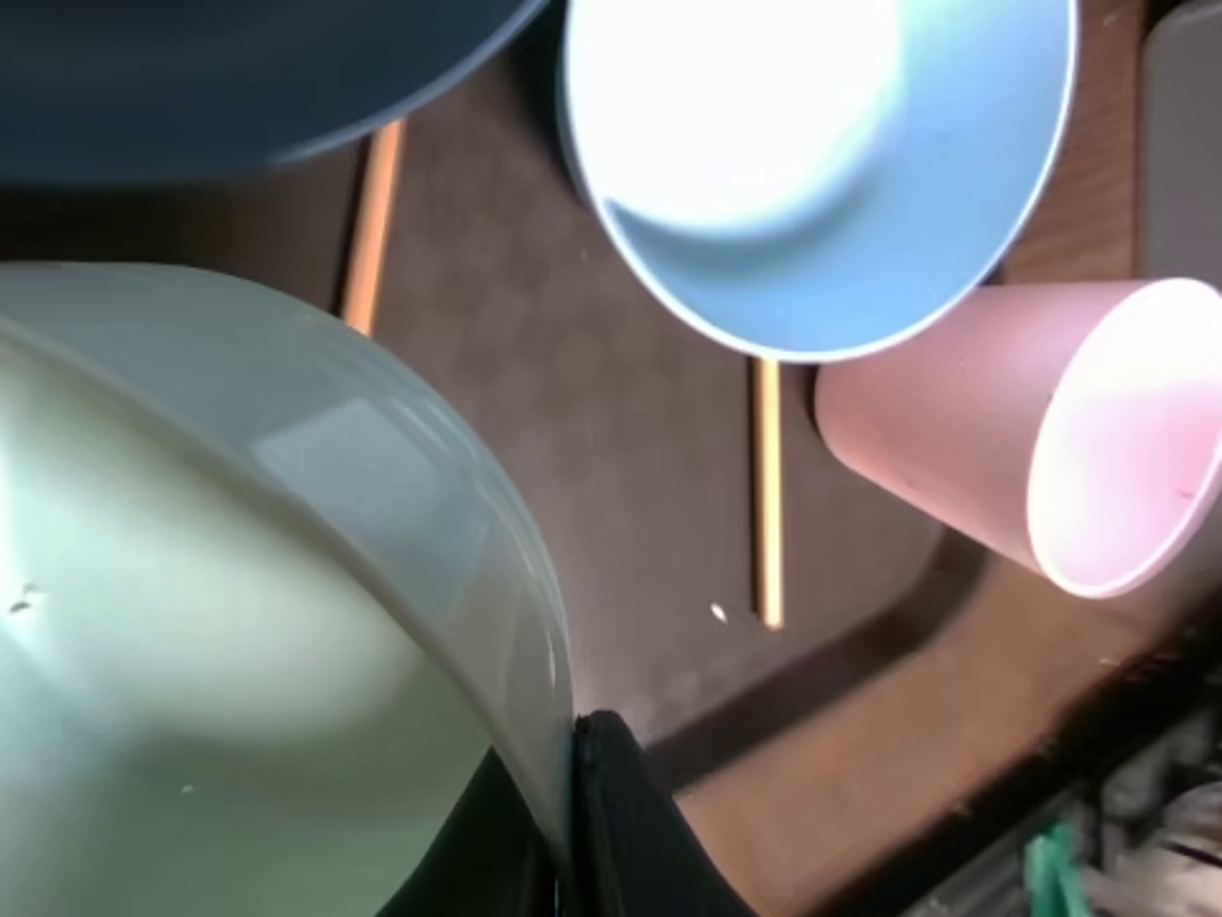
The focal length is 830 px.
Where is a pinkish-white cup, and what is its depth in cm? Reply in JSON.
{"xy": [1039, 421], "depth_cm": 17.7}
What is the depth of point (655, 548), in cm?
24.7
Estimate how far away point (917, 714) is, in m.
0.325
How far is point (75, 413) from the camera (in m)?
0.116
